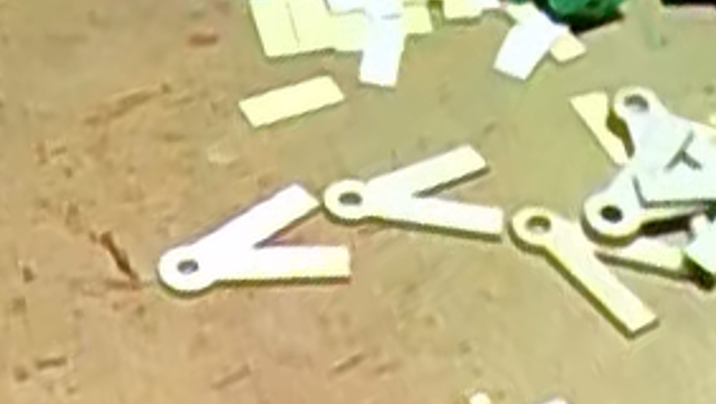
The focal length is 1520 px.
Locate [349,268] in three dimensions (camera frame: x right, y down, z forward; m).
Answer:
(-0.002, 0.016, 0.375)

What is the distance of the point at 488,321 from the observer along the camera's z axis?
1.195ft

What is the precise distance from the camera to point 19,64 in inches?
16.93

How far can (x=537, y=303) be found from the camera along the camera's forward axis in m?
0.370

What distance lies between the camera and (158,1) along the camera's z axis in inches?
17.77

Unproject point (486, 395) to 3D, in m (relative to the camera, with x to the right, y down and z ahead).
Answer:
(0.029, 0.044, 0.347)

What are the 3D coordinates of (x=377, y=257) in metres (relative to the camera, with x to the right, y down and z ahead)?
(0.005, 0.014, 0.379)

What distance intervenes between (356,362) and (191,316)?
4.1cm

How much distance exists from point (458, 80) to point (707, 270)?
0.093 meters

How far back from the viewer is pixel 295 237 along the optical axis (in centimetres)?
38.1

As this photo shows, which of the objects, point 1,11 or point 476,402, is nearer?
point 476,402

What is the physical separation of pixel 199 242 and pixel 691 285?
4.78 inches

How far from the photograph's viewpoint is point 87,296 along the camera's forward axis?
364 millimetres

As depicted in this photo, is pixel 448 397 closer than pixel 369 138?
Yes

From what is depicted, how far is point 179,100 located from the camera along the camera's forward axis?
41.9cm

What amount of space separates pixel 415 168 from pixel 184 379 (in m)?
0.090

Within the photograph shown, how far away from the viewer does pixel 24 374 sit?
0.346 m

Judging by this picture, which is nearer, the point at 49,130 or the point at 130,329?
the point at 130,329

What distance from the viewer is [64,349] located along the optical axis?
35.3 cm

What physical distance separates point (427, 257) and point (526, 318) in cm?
3.1

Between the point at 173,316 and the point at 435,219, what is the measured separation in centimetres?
7.3
